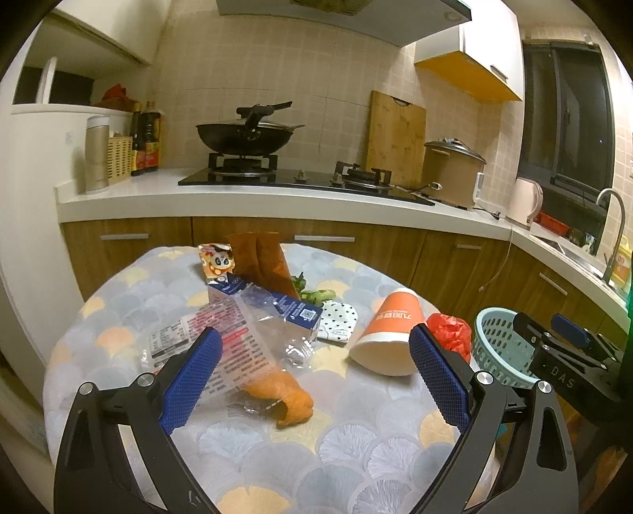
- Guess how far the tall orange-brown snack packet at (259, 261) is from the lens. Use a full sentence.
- The range from the camera to the tall orange-brown snack packet at (259, 261) is 0.26 metres.
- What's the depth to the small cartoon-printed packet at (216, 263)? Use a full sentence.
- Seen from the camera, the small cartoon-printed packet at (216, 263) lies at a depth of 0.37 metres.
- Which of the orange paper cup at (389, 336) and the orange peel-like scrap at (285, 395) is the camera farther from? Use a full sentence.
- Comparing the orange peel-like scrap at (285, 395) and the orange paper cup at (389, 336), the more distant object is the orange paper cup.
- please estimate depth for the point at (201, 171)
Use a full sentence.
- The camera sees the point at (201, 171) at a depth of 0.66 metres.
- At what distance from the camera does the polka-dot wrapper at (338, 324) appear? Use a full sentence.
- The distance from the camera to the polka-dot wrapper at (338, 324) is 0.30 metres.
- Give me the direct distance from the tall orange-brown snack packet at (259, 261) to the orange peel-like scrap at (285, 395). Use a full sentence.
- Going straight from the tall orange-brown snack packet at (259, 261) to the orange peel-like scrap at (285, 395) covers 0.14 metres.
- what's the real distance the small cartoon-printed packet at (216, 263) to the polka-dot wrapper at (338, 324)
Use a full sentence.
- In the real scene, the small cartoon-printed packet at (216, 263) and the polka-dot wrapper at (338, 324) are separated by 0.22 metres, point to point.
